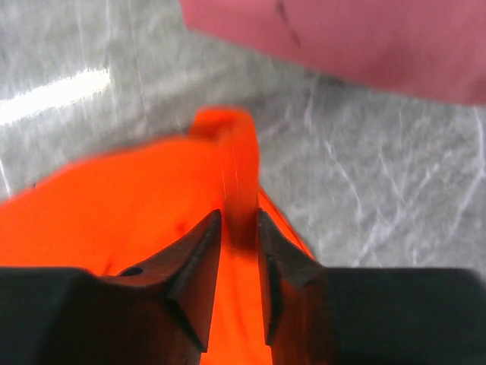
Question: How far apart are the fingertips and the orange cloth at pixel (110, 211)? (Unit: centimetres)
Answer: 12.3 cm

